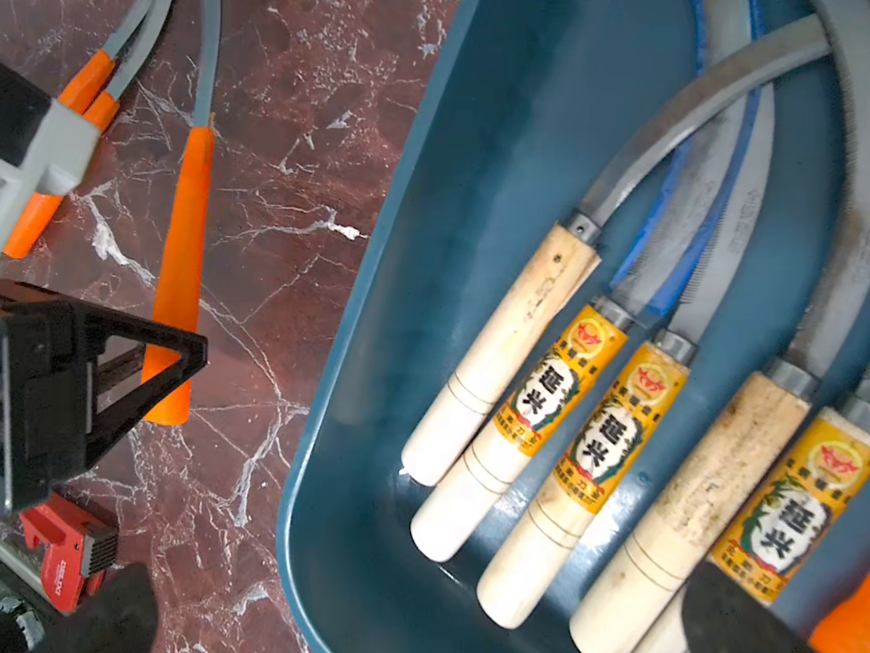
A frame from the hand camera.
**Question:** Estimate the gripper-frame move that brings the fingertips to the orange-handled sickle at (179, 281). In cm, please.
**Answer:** left by 12, down by 3, forward by 18

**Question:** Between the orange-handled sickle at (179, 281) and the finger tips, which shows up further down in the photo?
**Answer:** the finger tips

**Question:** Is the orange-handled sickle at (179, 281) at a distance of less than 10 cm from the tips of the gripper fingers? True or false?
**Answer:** false

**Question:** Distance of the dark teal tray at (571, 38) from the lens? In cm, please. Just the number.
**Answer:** 23

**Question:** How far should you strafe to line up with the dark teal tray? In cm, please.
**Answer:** right by 7

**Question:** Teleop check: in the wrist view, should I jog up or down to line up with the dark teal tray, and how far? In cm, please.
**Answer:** up by 8

